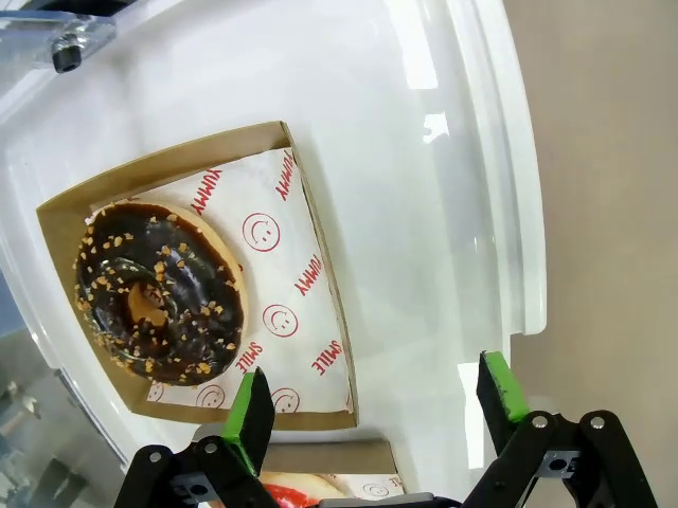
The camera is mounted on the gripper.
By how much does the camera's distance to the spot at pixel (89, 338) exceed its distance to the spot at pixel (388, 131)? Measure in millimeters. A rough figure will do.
32 millimeters
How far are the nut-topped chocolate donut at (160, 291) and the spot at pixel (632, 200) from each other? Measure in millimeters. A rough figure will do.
212 millimeters
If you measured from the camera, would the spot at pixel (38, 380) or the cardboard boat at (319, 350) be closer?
the cardboard boat at (319, 350)
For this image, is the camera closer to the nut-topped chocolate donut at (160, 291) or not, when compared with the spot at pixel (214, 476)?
no
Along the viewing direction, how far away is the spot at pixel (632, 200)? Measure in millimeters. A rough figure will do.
136 millimeters
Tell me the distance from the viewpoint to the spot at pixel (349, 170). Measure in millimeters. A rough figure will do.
148 millimeters
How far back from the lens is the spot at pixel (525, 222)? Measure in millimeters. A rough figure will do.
123 millimeters
